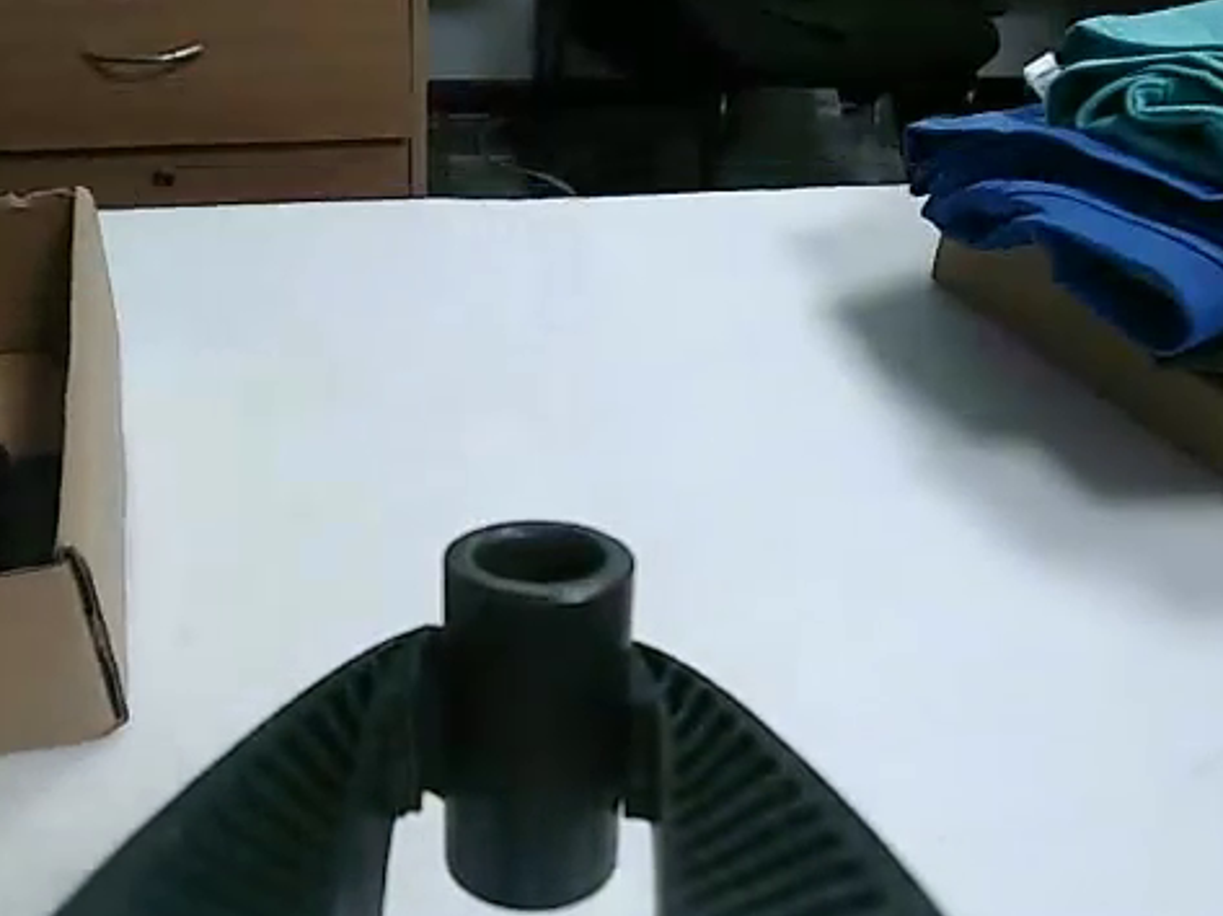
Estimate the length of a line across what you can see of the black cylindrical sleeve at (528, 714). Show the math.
Actual size ≈ 1.9 cm
Endpoints: (443, 711), (623, 719)
Size in the image = √((623 − 443)² + (719 − 711)²) = 180 px
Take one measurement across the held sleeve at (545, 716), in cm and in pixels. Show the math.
Actual size ≈ 2.1 cm
Endpoints: (446, 716), (639, 716)
Size in the image = 639 − 446 = 193 px
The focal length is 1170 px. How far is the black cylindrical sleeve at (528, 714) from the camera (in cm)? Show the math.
Depth = focal length × actual size / size in the image = 1170 × 1.9 / 180 = 12.3 cm
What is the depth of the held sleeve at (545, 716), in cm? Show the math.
Depth = focal length × actual size / size in the image = 1170 × 2.1 / 193 = 12.7 cm
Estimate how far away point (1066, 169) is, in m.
0.322
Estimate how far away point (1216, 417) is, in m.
0.319
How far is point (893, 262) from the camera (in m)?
0.400
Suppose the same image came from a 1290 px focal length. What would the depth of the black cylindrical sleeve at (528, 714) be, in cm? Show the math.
Depth = focal length × actual size / size in the image = 1290 × 1.9 / 180 = 13.6 cm
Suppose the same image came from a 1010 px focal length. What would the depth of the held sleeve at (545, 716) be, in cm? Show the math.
Depth = focal length × actual size / size in the image = 1010 × 2.1 / 193 = 11.0 cm
